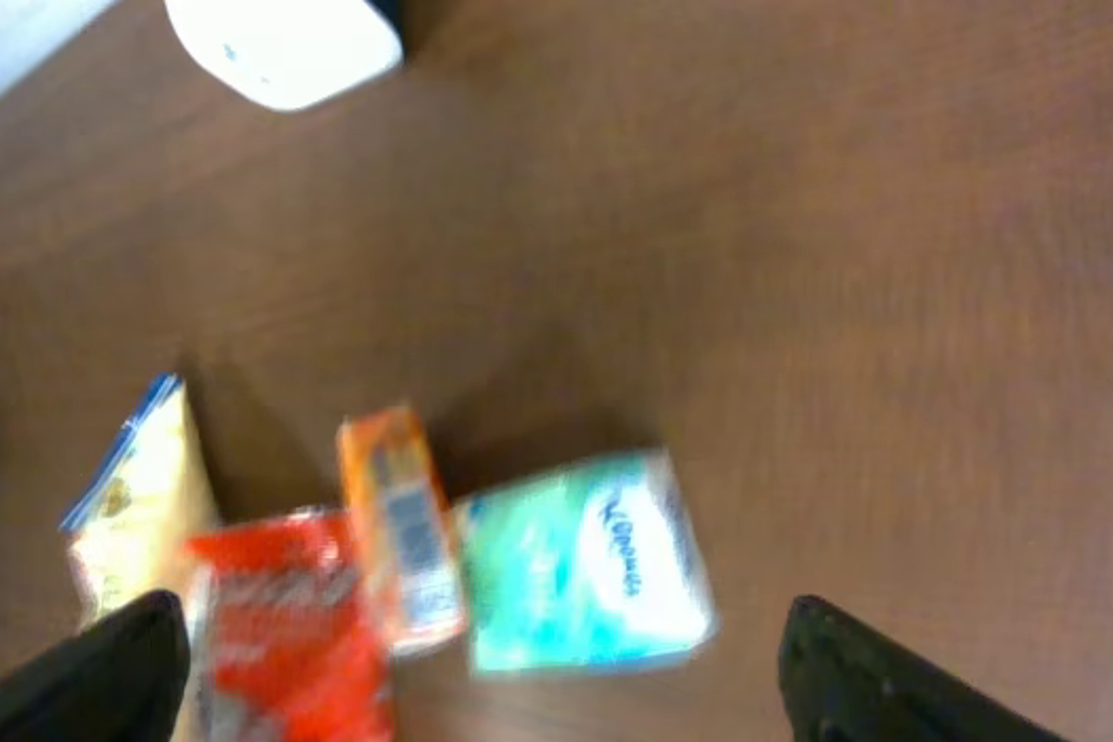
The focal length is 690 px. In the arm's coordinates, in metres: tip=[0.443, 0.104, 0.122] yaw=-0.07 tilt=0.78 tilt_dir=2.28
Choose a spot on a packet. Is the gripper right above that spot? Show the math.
Packet: pixel (582, 563)
Where the gripper would land: (734, 535)
Gap right in the image ~ -0.035 m
Gap up in the image ~ -0.007 m
Image right, in the arm's axes = (cos(yaw), sin(yaw)) = (cos(-0.07), sin(-0.07)) = (0.998, -0.070)
Image up, in the arm's axes = (-sin(yaw), cos(yaw)) = (0.070, 0.998)
Move = gap right * image right + gap up * image up = -0.035 * (0.998, -0.070) + (-0.007) * (0.070, 0.998) = (-0.035, -0.005) m
New position = tip + move = (0.443, 0.104) + (-0.035, -0.005) = (0.408, 0.099) m
Length of the move = sqrt((-0.035)**2 + (-0.005)**2) = 0.035 m
Lined up (within 0.02 m)? 0.035 >= 0.02, so no
